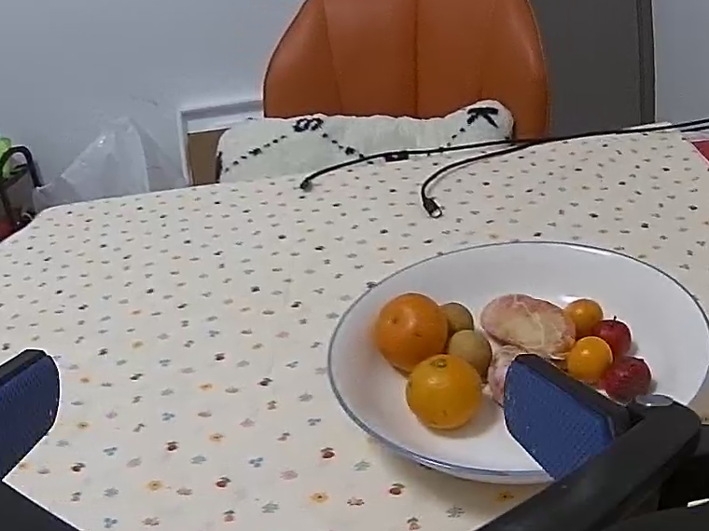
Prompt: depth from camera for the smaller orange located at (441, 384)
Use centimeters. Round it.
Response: 33 centimeters or so.

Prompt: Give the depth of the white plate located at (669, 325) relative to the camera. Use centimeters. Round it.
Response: About 34 centimeters from the camera.

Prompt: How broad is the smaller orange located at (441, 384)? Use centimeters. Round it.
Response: Just about 4 centimeters.

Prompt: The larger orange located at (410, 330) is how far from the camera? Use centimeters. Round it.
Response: 37 centimeters.

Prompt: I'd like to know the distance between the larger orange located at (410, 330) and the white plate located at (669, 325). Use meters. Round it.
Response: Just about 0.15 meters.

